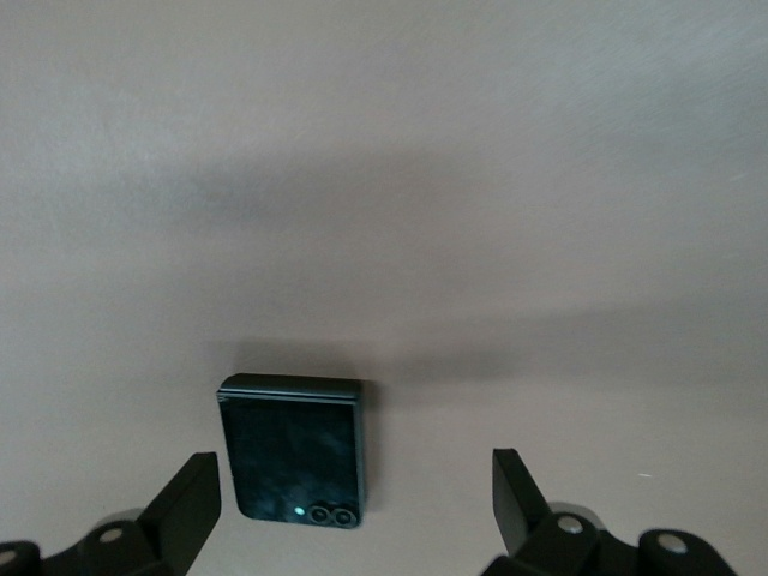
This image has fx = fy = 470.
How far is it from the fingertips to the phone (millimeters)?
73 millimetres
